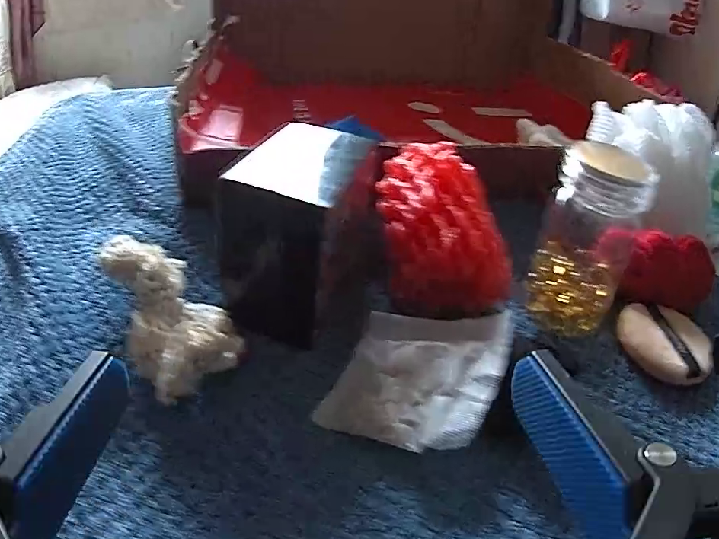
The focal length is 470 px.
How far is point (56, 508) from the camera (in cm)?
6.4
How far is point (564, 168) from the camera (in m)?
0.177
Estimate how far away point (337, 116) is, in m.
0.402
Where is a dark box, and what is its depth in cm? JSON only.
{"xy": [294, 206], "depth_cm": 15.1}
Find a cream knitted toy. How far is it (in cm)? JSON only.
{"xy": [180, 340], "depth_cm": 15.2}
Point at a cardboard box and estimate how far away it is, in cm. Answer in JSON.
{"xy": [307, 21], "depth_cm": 45.2}
